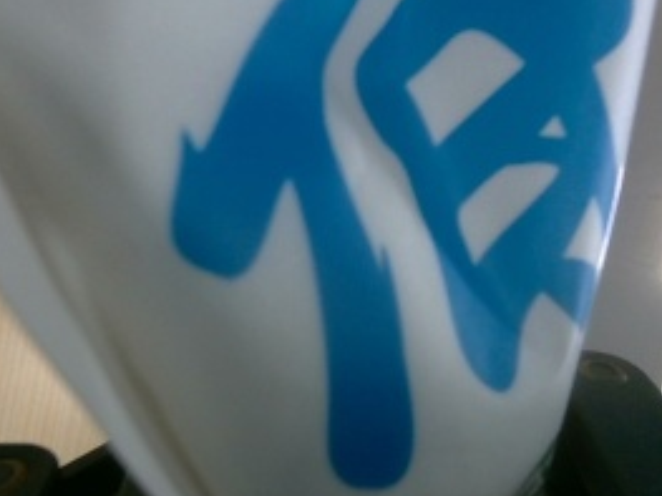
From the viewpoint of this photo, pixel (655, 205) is 157.1 cm away.
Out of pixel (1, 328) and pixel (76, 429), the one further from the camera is pixel (76, 429).
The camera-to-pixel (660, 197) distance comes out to 156.8 cm.
